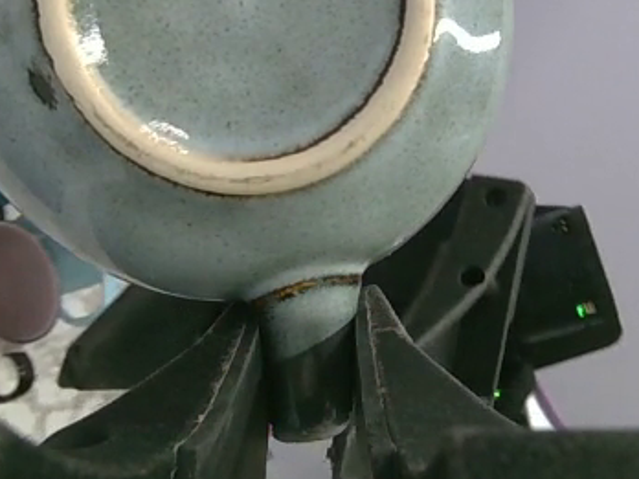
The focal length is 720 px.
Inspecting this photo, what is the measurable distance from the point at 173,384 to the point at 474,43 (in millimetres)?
61

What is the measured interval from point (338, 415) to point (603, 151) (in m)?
0.64

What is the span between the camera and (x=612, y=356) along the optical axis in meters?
0.74

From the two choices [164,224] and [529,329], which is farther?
[529,329]

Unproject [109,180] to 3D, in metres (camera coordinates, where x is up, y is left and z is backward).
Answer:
(0.008, 0.029, -0.100)

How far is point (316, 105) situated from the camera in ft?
0.30

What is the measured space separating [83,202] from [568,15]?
654 millimetres

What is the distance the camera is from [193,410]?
3.29 inches

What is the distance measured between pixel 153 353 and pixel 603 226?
57.8cm

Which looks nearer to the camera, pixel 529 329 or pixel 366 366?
pixel 366 366

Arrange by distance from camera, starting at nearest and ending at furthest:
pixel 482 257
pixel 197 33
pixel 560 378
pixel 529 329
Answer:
1. pixel 197 33
2. pixel 482 257
3. pixel 529 329
4. pixel 560 378

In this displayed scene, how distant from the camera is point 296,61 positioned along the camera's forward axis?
3.58 inches

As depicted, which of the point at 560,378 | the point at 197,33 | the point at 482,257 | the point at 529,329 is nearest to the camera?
the point at 197,33

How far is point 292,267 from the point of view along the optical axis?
0.11 m

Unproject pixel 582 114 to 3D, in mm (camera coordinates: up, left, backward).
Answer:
(122, -256, -685)

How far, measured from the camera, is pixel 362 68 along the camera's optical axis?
0.09 metres

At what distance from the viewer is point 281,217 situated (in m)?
0.10

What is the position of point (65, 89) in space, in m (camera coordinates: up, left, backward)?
(0.020, 0.033, -0.093)

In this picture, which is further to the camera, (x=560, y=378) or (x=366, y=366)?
(x=560, y=378)

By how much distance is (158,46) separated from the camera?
91mm

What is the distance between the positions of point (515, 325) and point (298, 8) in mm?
263

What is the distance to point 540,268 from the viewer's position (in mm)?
318

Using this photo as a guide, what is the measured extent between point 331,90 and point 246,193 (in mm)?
18
